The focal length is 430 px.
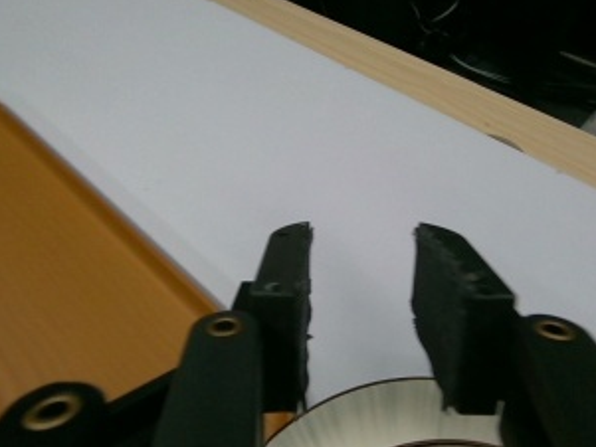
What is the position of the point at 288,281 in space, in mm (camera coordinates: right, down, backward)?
(-2, 10, -75)

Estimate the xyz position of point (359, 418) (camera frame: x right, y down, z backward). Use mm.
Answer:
(24, 77, -167)

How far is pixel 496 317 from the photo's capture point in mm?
70

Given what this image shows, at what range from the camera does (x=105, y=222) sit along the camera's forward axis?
262 millimetres

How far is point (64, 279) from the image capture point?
0.778 ft

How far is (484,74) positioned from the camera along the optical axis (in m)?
1.507

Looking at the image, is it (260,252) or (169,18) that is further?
(169,18)

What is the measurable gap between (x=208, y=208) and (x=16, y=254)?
0.359 feet

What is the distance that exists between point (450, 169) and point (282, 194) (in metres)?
0.119

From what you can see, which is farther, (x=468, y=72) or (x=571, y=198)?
(x=468, y=72)

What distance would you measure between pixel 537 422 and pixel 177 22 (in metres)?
0.470

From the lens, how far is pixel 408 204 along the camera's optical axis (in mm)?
274

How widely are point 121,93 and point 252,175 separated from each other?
0.487 ft

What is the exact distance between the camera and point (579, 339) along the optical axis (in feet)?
0.208

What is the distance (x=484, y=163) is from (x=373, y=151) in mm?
79

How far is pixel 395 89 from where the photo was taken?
1.292 feet

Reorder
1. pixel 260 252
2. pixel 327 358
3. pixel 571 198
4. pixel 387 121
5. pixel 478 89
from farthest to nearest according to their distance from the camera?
pixel 478 89, pixel 387 121, pixel 571 198, pixel 260 252, pixel 327 358

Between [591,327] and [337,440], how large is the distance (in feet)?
0.497

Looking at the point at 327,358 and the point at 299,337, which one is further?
the point at 327,358

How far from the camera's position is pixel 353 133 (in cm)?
32.3

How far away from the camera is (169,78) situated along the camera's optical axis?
1.223 feet

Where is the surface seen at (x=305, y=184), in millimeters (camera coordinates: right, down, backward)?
(6, -26, -287)

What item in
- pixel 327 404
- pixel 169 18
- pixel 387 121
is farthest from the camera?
pixel 169 18
